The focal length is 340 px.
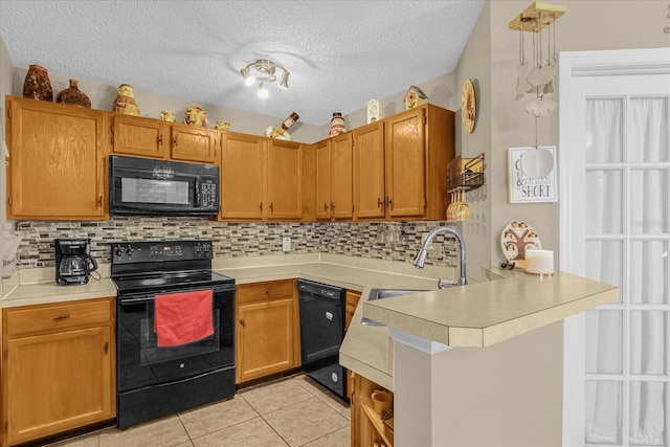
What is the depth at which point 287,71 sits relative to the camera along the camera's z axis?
2438 mm

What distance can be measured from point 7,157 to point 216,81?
1433 millimetres

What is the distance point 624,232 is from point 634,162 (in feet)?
1.09

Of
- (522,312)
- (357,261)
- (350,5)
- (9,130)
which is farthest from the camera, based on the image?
(357,261)

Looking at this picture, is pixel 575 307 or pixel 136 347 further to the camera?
pixel 136 347

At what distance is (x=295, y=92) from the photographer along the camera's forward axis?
289 cm

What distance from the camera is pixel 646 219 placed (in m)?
1.58

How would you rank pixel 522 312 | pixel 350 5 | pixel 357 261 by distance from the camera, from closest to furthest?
pixel 522 312, pixel 350 5, pixel 357 261

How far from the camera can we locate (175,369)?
236cm

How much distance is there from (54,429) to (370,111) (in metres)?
3.08

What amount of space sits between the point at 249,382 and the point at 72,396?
1178 millimetres

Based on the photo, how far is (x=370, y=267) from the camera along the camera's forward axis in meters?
3.21

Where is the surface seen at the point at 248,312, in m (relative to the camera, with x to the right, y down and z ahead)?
(-0.71, 0.73, 2.77)

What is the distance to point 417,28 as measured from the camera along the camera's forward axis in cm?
197

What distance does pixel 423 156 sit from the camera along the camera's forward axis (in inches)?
93.0

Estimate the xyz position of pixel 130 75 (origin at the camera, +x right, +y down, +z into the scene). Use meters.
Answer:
(-1.55, -1.12, 2.56)

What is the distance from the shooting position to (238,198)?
9.92 ft

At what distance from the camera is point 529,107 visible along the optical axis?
1.41 meters

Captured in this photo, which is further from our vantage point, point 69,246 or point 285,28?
point 69,246

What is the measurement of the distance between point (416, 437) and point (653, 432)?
61.8 inches

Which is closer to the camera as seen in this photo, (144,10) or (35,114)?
(144,10)

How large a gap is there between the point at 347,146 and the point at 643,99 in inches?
78.5

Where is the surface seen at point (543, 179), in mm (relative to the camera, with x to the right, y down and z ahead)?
(988, -208, 1597)
